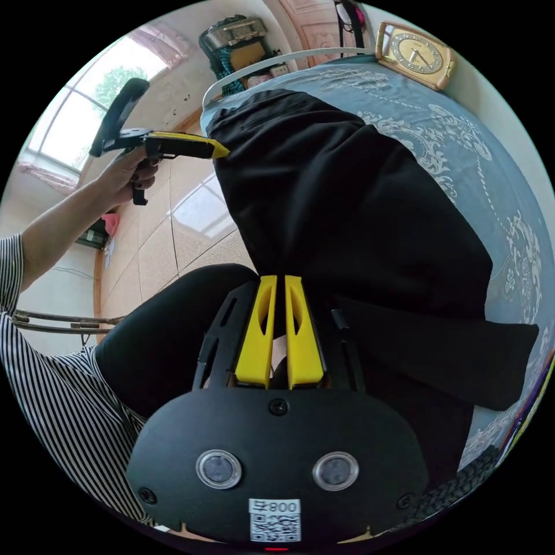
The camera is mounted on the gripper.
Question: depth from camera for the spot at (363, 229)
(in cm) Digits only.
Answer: 16.8

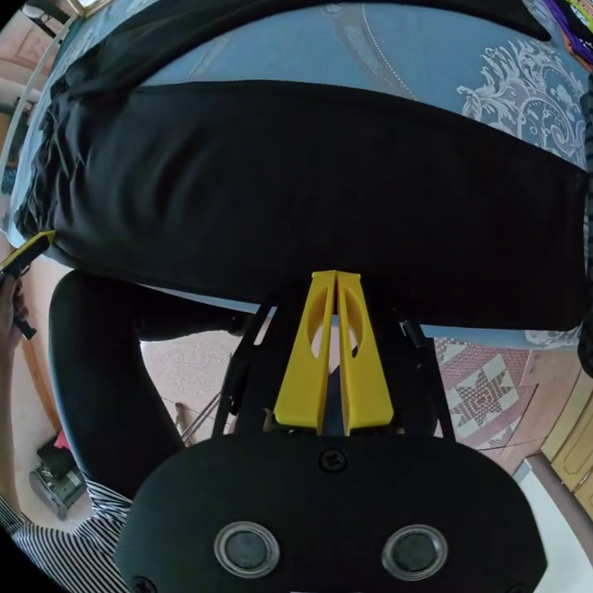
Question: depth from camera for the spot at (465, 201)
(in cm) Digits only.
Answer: 15.0

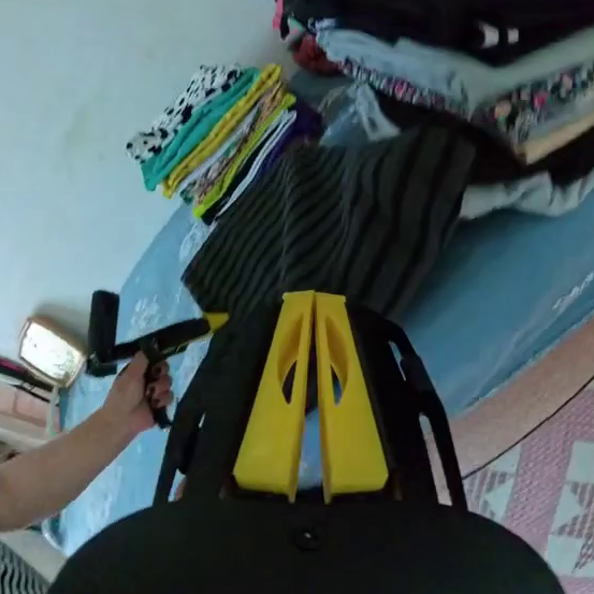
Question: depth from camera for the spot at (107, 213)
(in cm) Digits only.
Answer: 78.9

